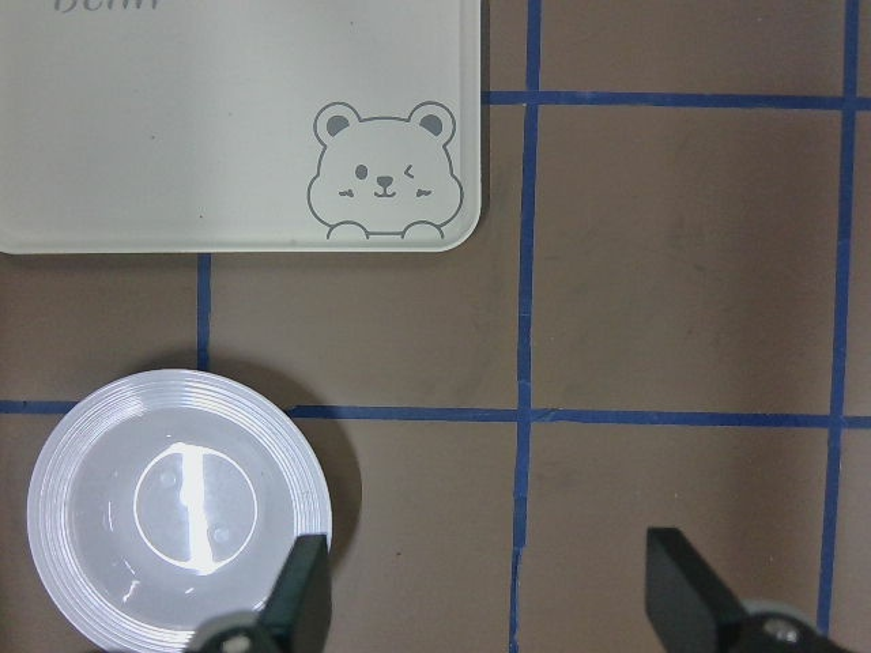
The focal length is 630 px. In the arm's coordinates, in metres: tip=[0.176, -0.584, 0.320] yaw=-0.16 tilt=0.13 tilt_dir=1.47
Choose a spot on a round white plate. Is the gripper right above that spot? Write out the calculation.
Round white plate: at (177, 486)
Where the gripper would land: (459, 409)
Error right in the picture ≈ -0.214 m
Error up in the picture ≈ -0.053 m
Picture right, in the arm's axes = (cos(yaw), sin(yaw)) = (cos(-0.16), sin(-0.16)) = (0.987, -0.159)
Picture up, in the arm's axes = (-sin(yaw), cos(yaw)) = (0.159, 0.987)
Move = error right * picture right + error up * picture up = -0.214 * (0.987, -0.159) + (-0.053) * (0.159, 0.987) = (-0.220, -0.018) m
New position = tip + move = (0.176, -0.584) + (-0.220, -0.018) = (-0.044, -0.602) m
Distance to move = sqrt((-0.220)^2 + (-0.018)^2) = 0.221 m
Lined up (within 0.02 m)? 0.221 >= 0.02, so no
